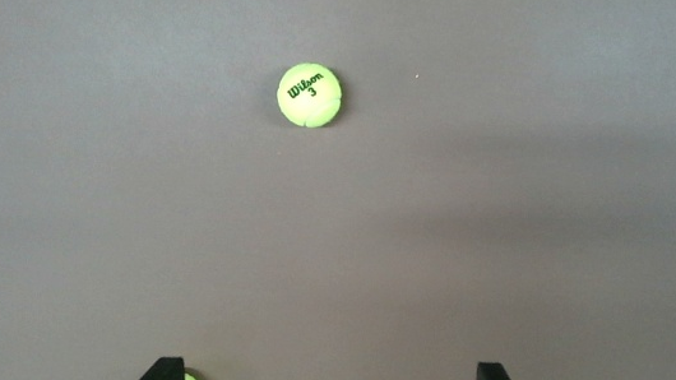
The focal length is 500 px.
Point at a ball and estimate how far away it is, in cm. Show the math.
Pixel: (309, 95)
Opposite edges: (277, 95), (341, 95)
Size in pixels = 341 − 277 = 64 px
Real size ≈ 6.8 cm
Depth = focal length × real size / size in pixels = 500 × 6.8 / 64 = 53.1 cm
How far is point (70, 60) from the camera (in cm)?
56.4
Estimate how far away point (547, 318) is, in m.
0.632
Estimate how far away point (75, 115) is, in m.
0.577
